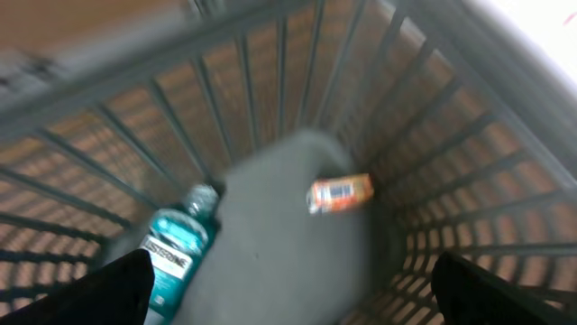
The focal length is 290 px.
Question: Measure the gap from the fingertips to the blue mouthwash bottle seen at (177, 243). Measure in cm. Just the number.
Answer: 27.4

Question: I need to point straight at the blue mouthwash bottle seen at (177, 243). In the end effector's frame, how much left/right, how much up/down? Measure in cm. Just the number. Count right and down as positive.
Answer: (-12.8, 15.5)

